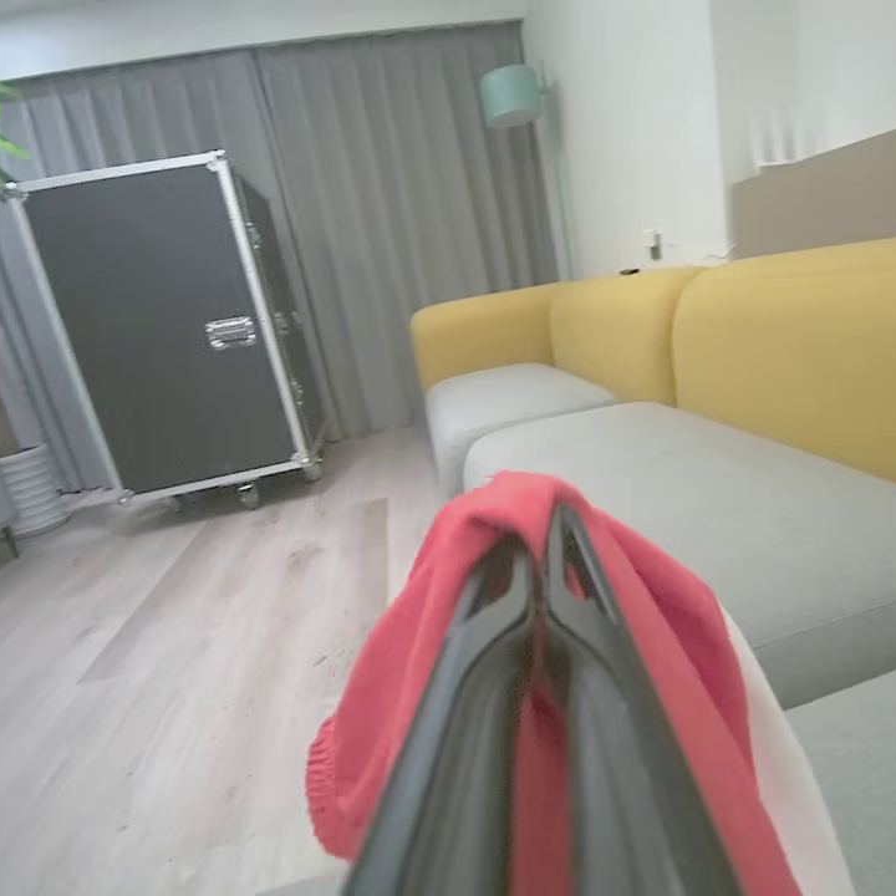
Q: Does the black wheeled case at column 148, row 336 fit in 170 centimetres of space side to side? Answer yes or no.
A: Yes.
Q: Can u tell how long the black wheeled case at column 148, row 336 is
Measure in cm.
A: Around 115.4 centimetres long.
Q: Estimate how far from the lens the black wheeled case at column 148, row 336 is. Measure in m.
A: The camera is 2.156 metres from the black wheeled case at column 148, row 336.
